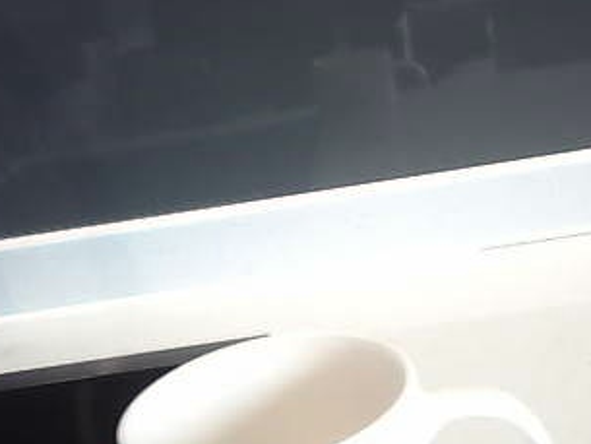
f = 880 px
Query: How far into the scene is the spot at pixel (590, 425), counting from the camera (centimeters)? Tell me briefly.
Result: Looking through the camera, the spot at pixel (590, 425) is about 36.5 cm away.
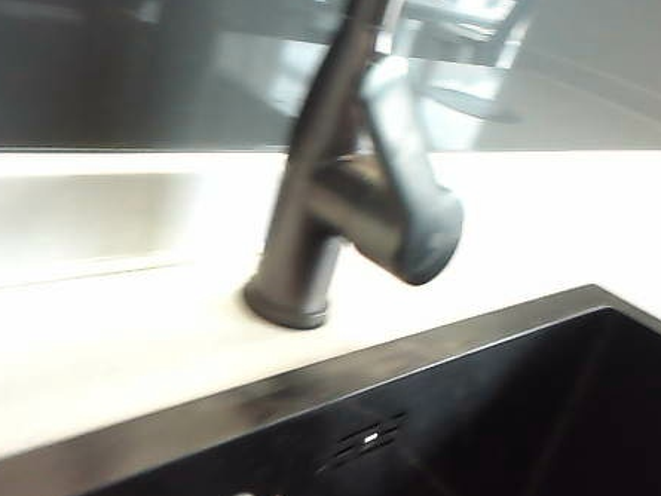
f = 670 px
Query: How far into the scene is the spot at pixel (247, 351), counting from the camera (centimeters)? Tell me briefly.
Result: Looking through the camera, the spot at pixel (247, 351) is about 30.8 cm away.
